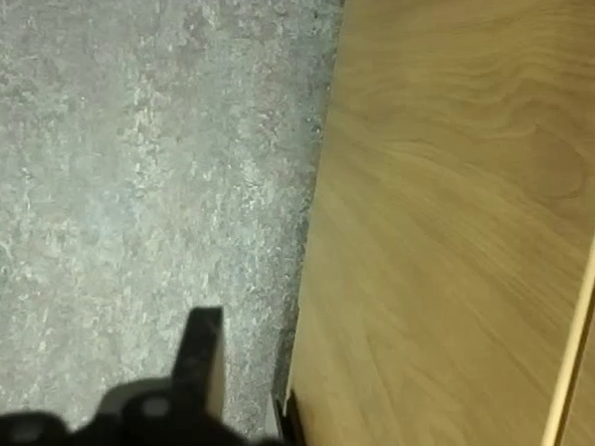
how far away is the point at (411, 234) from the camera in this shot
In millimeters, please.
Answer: It's roughly 461 mm from the lens.
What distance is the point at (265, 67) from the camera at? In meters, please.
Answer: Around 0.892 m.
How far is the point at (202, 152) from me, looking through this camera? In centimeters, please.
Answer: Looks like 90.7 cm.
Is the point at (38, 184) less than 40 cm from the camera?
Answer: no
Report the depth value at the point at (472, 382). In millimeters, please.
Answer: I'd estimate 345 mm.
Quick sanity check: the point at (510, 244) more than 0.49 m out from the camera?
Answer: no
